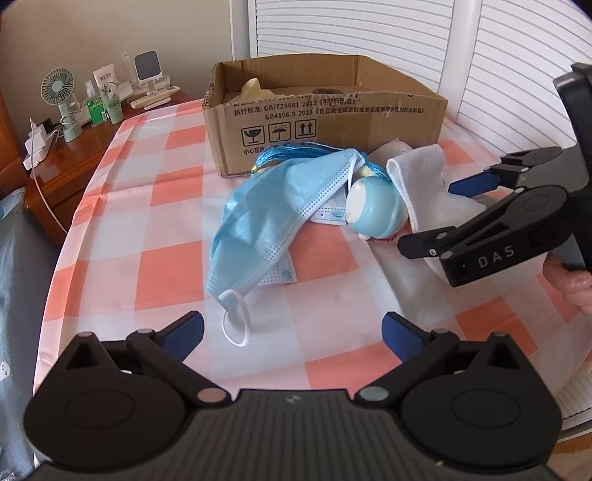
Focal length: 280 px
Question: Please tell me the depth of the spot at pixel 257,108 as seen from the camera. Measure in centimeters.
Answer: 21.1

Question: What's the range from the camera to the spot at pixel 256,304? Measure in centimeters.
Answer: 17.7

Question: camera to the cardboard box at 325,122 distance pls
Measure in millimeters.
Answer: 235

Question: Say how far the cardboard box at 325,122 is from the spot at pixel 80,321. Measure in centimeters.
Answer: 27.0

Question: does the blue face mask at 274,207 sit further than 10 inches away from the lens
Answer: No.

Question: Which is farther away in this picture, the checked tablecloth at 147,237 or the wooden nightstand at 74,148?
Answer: wooden nightstand

